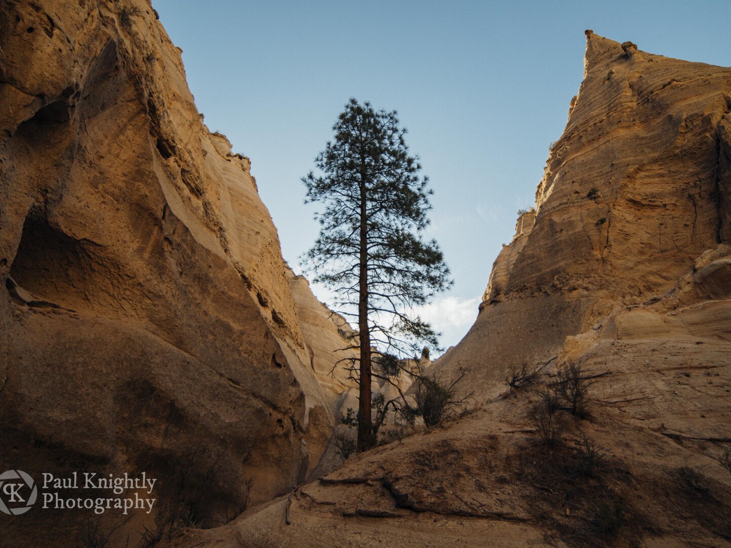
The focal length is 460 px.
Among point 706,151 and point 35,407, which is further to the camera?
point 706,151

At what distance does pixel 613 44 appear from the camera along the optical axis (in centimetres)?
2124

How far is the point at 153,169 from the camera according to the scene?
28.0ft

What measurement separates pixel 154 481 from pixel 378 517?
426 cm

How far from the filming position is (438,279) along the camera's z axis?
1153 cm

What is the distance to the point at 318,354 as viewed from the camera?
2841cm

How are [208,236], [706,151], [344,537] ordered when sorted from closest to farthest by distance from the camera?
[344,537] → [208,236] → [706,151]

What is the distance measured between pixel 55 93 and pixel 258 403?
6912 millimetres

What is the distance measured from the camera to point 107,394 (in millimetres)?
7035

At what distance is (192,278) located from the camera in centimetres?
935

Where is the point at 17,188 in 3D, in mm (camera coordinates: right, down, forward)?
(-4621, -1134, 5972)

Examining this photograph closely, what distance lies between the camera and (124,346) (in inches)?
294

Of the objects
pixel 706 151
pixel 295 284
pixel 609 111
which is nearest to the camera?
pixel 706 151

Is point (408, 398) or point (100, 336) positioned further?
point (408, 398)

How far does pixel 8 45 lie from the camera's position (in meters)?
5.60

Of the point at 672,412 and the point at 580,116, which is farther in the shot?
the point at 580,116

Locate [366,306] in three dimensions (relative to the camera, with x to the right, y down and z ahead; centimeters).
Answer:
(3, 77, 1088)

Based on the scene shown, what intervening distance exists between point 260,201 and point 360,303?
10987mm

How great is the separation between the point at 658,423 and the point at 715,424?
2.34ft

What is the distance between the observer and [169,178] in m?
9.88

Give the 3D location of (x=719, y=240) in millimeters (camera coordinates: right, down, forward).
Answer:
(10366, -990, 13504)

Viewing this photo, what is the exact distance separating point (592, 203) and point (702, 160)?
3418 mm

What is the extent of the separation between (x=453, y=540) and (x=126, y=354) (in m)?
5.70
